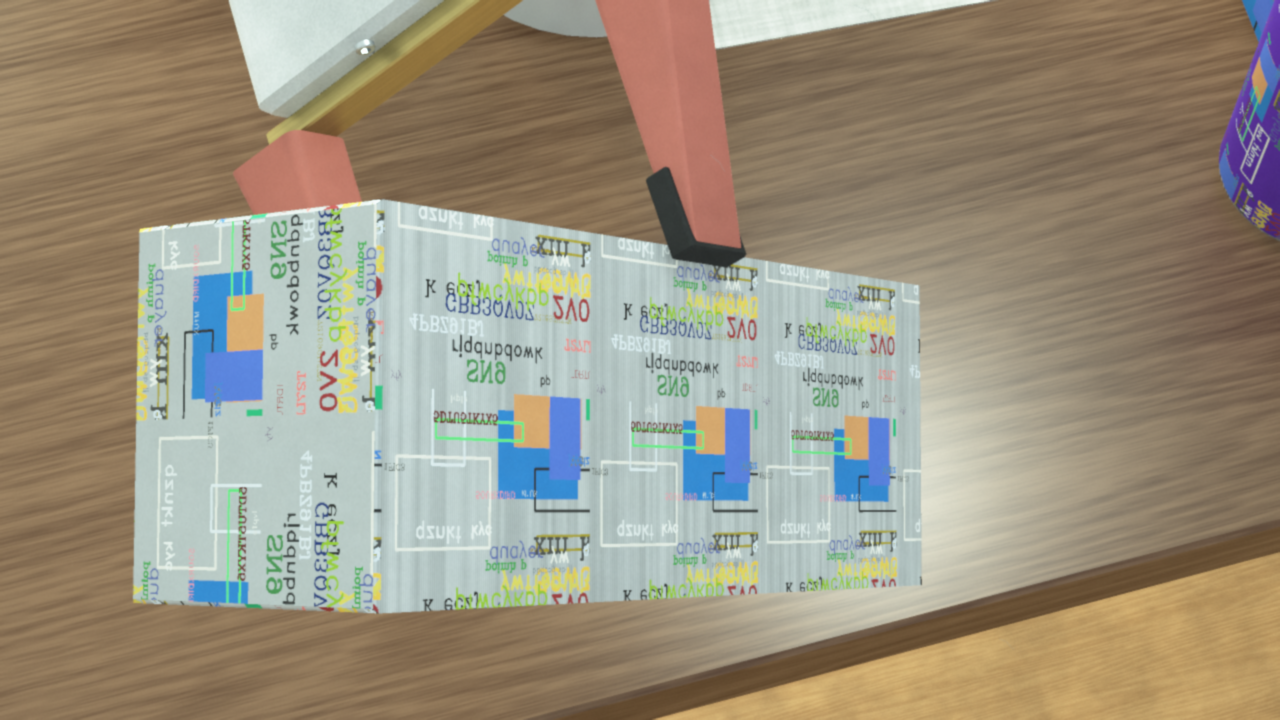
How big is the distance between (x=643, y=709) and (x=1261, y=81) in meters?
0.31

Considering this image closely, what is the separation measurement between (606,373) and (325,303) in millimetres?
68

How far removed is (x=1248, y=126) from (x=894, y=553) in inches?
13.14

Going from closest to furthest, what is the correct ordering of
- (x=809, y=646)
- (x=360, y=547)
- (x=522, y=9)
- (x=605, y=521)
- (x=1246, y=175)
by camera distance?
(x=360, y=547) < (x=605, y=521) < (x=809, y=646) < (x=1246, y=175) < (x=522, y=9)

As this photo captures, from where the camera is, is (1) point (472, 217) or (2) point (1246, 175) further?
(2) point (1246, 175)

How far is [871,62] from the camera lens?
0.86 meters

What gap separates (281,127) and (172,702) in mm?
264

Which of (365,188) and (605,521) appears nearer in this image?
(605,521)

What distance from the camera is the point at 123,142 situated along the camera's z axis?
2.786 ft

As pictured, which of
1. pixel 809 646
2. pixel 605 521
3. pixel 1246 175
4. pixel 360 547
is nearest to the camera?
pixel 360 547

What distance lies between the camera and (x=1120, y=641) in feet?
5.03

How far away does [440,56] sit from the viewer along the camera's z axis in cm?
52.6

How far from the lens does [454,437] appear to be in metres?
0.41

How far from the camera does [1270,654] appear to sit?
152.8 cm

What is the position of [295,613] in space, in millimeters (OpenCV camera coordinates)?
(-119, 88, 747)

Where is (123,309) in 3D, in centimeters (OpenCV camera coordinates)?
(-19.4, -1.9, 81.0)

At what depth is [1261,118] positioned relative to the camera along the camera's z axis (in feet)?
2.56

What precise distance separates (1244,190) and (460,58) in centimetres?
31.0

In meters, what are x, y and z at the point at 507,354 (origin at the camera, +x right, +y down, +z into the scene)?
(-0.026, -0.001, 0.421)

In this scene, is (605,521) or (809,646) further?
(809,646)

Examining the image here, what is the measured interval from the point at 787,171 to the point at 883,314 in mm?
313

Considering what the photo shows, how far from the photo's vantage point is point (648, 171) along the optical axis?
83.9 centimetres

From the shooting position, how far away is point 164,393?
429 mm
